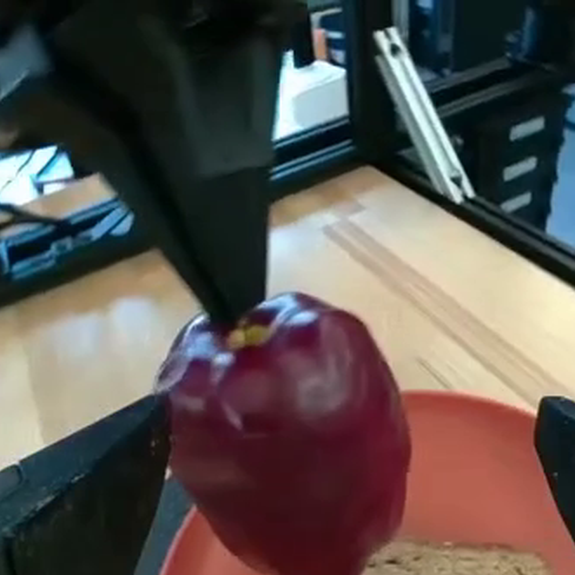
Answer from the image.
Question: Along the approach axis only, how far from the fingertips to the fruit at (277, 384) in centimetres? Reply in plain English.
Answer: About 2 centimetres along the axis.

Question: Do we move right or left to line up with the fruit? Reply in plain English.
Answer: Left, that's it.

